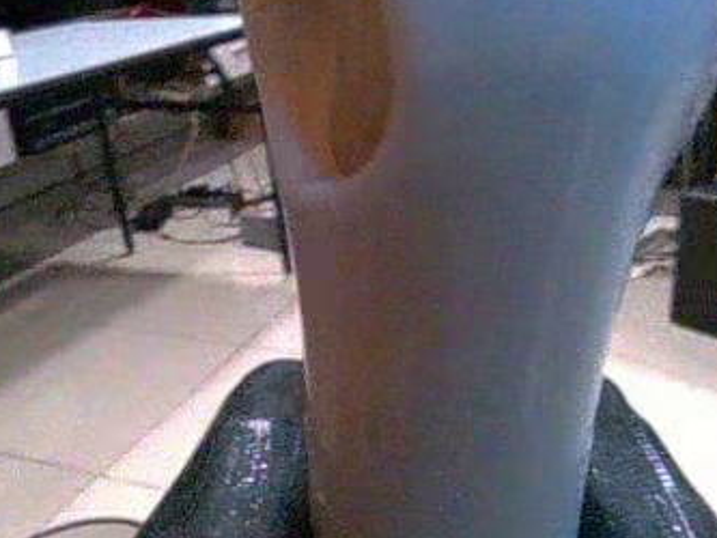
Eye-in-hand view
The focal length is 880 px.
distance camera to the spot at pixel x=214, y=437: 3 inches
depth at the spot at pixel x=386, y=487: 2 inches
camera depth of the spot at pixel x=261, y=386: 3 inches
distance between the spot at pixel x=278, y=106 and the spot at pixel x=227, y=489: 1 inch
